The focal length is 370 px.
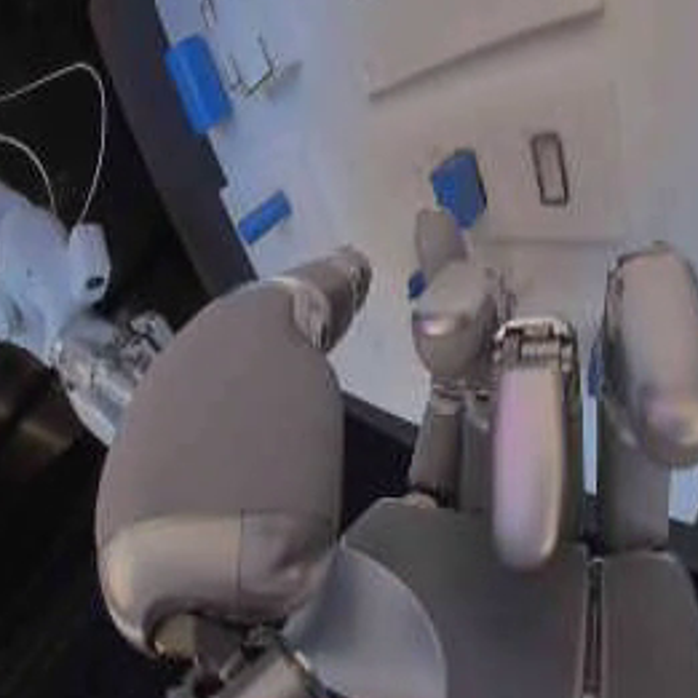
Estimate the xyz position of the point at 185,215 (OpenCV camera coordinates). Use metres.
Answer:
(-0.246, -0.152, 0.497)

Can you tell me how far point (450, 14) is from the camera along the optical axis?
105 millimetres

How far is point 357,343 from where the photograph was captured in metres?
0.320

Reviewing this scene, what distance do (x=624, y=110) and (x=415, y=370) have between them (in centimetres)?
20.9

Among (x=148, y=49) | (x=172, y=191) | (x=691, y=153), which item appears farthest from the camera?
(x=172, y=191)

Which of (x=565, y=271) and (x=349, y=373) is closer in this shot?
(x=565, y=271)

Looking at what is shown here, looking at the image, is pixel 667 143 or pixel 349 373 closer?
pixel 667 143

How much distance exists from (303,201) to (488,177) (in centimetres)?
14.8

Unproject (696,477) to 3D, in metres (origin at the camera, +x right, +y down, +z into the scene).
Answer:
(0.188, 0.065, 0.137)

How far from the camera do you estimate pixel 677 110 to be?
0.239 feet

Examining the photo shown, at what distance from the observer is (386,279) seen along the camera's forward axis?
0.773 ft

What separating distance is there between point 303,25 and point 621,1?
0.149 meters

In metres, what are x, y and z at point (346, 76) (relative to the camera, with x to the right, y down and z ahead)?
(-0.004, -0.108, 0.160)

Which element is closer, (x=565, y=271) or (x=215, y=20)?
(x=565, y=271)

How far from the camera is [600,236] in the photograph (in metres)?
0.113

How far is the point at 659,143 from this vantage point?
8.3cm

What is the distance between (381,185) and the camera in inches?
7.38

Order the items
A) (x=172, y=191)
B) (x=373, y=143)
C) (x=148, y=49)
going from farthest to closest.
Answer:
(x=172, y=191), (x=148, y=49), (x=373, y=143)

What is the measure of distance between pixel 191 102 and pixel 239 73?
6.4 cm

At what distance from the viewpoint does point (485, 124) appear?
0.404 feet

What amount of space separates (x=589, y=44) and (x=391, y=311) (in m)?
0.185

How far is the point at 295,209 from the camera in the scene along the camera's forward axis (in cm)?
26.3

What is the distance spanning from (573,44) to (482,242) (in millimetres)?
87
